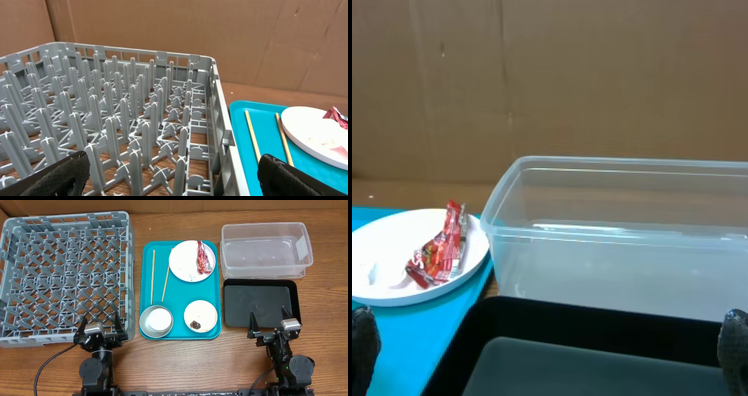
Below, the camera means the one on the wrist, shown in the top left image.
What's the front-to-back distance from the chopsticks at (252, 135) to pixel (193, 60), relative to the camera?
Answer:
14.6 centimeters
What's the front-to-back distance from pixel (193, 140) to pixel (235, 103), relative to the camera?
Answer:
11.0 centimeters
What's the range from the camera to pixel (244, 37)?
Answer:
53.0 centimeters
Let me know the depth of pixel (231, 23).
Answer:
51.8 centimeters
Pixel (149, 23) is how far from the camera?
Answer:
56.2 centimeters
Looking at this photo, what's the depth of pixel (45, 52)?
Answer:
50.3 centimeters
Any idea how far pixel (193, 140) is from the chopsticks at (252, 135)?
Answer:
12.6 centimeters
